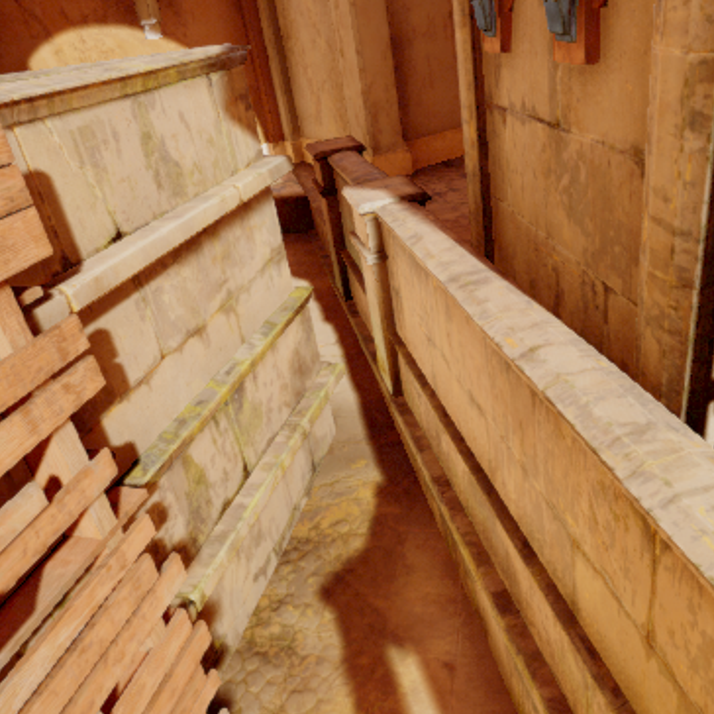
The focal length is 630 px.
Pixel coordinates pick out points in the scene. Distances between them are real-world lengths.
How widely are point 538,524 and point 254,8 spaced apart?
1125 centimetres

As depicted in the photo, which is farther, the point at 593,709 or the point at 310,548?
the point at 310,548

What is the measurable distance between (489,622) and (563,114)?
3.46 meters

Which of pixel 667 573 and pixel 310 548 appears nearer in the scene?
pixel 667 573

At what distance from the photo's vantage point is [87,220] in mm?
3587

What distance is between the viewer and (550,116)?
301 centimetres

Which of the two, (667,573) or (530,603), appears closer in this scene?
(667,573)

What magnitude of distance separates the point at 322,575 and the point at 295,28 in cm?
937

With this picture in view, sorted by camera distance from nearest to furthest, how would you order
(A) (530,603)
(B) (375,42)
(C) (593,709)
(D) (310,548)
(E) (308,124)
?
(C) (593,709), (A) (530,603), (D) (310,548), (B) (375,42), (E) (308,124)

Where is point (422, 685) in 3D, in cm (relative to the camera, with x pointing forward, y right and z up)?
(457, 49, -237)

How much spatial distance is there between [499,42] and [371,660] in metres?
4.30

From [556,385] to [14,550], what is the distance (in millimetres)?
2419

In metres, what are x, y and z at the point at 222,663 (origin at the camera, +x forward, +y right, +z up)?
(4.88, -0.99, -2.31)

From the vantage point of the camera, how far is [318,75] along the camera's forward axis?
10.8 meters

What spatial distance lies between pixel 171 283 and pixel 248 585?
2.54 m

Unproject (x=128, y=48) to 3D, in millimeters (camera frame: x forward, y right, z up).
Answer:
(10698, -3795, 5195)

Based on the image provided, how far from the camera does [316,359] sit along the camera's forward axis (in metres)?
6.39

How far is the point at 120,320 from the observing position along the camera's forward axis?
3857 millimetres

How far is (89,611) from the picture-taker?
3275mm

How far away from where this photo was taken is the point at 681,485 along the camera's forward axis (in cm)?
181

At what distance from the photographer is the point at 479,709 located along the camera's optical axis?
439 centimetres

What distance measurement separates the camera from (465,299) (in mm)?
3208

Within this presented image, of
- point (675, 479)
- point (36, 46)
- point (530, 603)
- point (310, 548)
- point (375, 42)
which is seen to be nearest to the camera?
point (675, 479)
